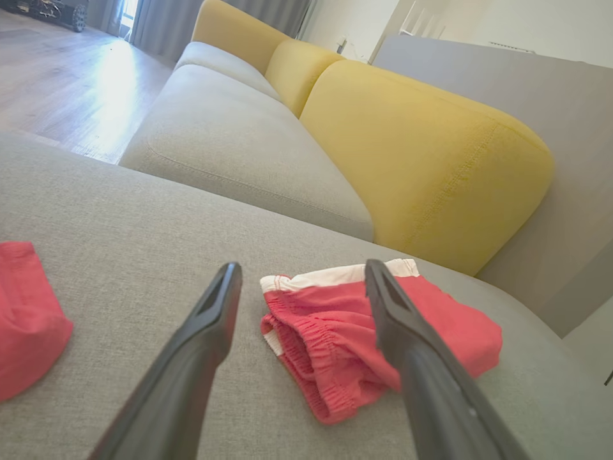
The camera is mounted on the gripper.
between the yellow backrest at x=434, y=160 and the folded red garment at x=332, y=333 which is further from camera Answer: yellow backrest
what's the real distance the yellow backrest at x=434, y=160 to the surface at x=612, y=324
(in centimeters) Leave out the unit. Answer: 65.8
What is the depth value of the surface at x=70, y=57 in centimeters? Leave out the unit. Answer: 182.8
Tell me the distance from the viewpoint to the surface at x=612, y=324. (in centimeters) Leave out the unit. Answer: 78.3
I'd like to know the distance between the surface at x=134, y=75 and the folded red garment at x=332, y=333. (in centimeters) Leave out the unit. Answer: 252.3
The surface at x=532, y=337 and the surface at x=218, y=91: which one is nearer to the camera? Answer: surface at x=532, y=337
